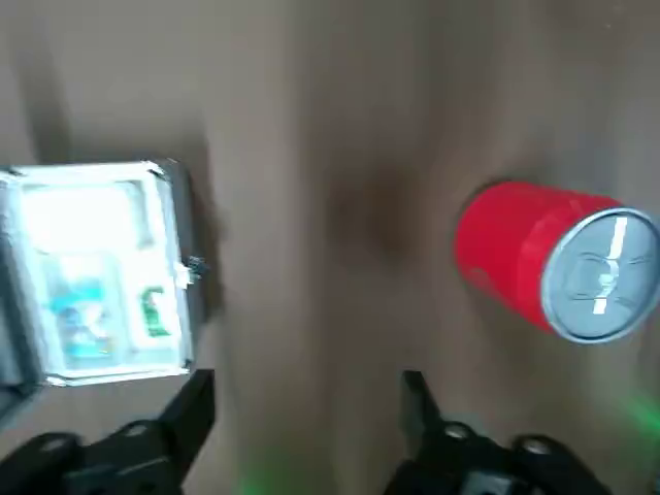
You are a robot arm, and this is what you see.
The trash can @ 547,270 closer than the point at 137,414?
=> Yes
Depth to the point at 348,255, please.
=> Depth: 60.9cm.
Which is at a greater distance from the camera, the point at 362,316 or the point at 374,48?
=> The point at 362,316 lies farther out.
